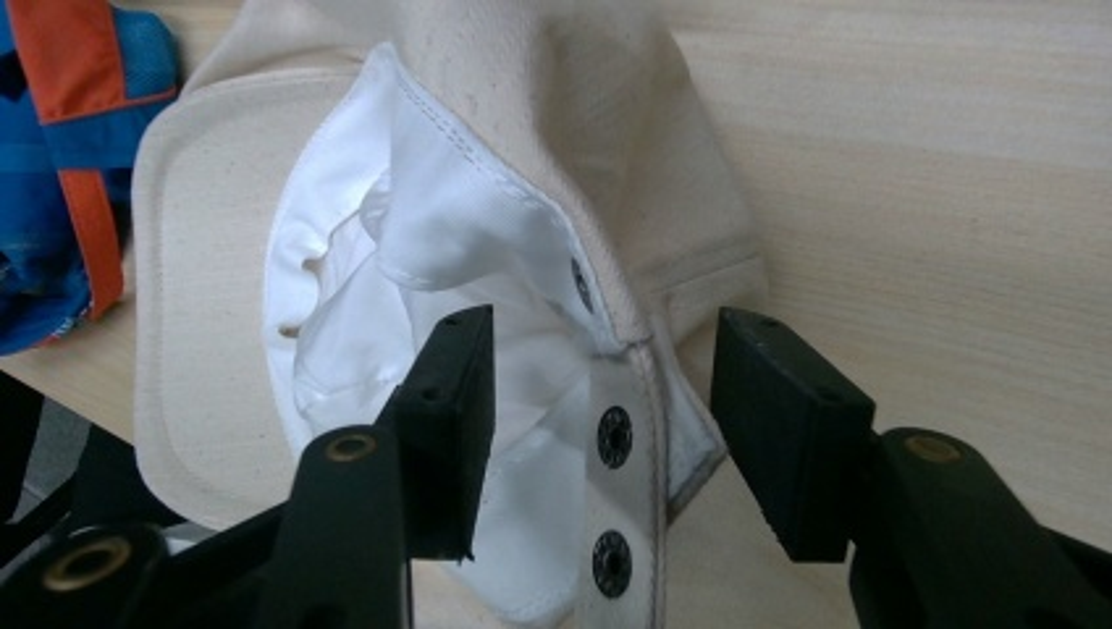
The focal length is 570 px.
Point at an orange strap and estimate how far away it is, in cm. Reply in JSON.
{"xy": [82, 184], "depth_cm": 24.8}
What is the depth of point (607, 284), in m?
0.072
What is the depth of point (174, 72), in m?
0.266
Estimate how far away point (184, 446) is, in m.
0.262
